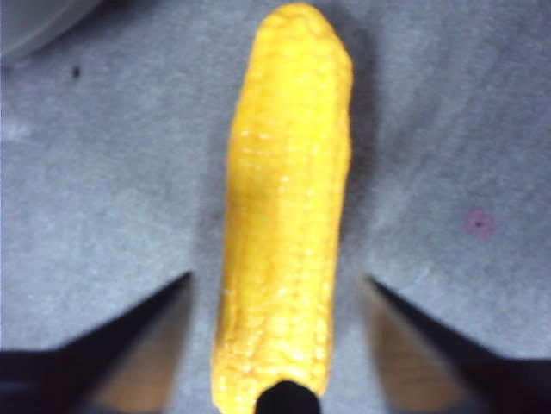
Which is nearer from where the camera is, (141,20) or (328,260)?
(328,260)

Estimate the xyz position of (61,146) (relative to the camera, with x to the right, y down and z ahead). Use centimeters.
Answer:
(-8.9, -2.4, 15.8)

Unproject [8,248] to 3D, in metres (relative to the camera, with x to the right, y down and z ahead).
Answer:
(-0.119, 0.019, 0.168)

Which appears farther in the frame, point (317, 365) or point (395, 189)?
point (395, 189)

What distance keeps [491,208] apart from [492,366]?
94 mm

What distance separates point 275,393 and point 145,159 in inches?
4.17

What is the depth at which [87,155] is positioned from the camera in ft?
0.516

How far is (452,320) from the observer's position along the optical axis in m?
0.156

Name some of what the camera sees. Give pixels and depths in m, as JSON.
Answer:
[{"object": "corn", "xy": [285, 224], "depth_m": 0.118}]

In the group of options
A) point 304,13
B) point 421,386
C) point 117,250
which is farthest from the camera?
point 117,250

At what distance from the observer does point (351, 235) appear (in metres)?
0.153

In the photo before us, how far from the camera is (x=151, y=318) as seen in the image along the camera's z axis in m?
0.095

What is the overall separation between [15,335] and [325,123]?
16.8 centimetres

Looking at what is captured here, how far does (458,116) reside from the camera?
5.57 inches

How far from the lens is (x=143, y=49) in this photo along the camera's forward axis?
0.484ft

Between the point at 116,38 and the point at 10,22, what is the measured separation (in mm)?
46

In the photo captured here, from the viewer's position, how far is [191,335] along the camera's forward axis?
0.167 metres

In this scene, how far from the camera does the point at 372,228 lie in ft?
0.499
